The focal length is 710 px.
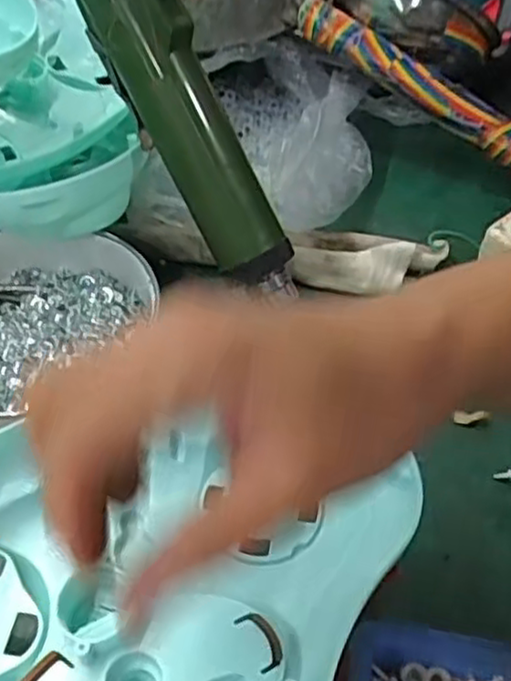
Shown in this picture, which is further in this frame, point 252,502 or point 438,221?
point 438,221

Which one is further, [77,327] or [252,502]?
[77,327]

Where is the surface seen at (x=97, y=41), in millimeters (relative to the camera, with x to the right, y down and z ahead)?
(-80, -151, 359)

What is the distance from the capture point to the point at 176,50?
1.124 ft

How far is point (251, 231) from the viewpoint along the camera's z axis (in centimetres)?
38.0

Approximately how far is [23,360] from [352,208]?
0.804 feet

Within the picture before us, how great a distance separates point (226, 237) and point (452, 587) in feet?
0.676

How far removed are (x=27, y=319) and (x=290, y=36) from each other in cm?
26.8

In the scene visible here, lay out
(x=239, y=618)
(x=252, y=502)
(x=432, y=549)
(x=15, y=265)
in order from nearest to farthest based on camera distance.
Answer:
1. (x=252, y=502)
2. (x=239, y=618)
3. (x=432, y=549)
4. (x=15, y=265)

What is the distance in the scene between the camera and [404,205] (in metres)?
0.500

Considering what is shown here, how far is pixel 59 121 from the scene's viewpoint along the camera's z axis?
44.1cm

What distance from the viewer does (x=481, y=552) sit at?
0.341 metres

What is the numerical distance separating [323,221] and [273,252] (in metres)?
0.107

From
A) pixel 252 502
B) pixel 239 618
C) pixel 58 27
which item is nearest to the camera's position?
pixel 252 502

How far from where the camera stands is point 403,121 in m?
0.536

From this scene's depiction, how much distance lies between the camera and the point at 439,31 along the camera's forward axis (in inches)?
18.60

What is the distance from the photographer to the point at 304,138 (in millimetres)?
442

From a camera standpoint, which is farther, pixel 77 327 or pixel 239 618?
pixel 77 327

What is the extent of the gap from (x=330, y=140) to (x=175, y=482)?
0.345m

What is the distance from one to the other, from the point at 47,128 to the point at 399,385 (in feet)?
1.069

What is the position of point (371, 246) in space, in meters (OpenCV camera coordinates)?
(0.073, -0.059, 0.454)

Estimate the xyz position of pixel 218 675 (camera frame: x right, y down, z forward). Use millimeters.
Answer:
(-14, 124, 264)

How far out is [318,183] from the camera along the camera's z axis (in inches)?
18.00
